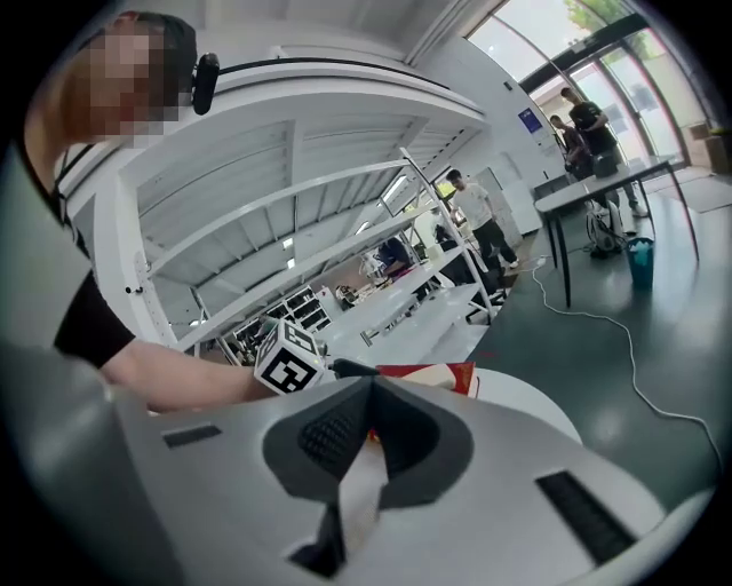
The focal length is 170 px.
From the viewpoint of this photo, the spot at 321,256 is 0.86 metres away.
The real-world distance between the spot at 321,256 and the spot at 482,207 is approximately 2.37 metres.
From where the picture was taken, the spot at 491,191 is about 2.99 metres away.
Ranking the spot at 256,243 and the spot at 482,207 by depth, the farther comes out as the spot at 482,207.
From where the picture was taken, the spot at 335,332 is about 1.04 metres away.
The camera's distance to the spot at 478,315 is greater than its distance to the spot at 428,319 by 0.66 metres.
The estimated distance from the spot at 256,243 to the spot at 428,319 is 1.46 metres.
